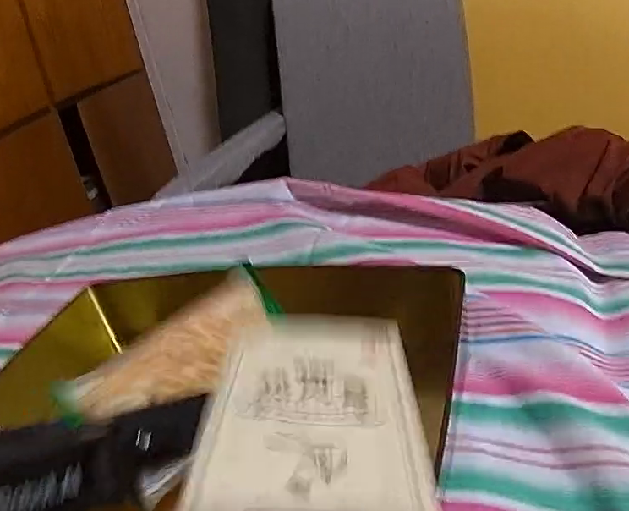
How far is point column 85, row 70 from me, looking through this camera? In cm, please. 117.1 cm
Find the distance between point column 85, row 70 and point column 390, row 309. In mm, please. 1183 mm
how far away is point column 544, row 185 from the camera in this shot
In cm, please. 42.8 cm
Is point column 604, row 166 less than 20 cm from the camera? no
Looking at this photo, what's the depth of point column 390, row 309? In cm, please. 29.7 cm
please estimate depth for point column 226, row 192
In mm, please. 580 mm
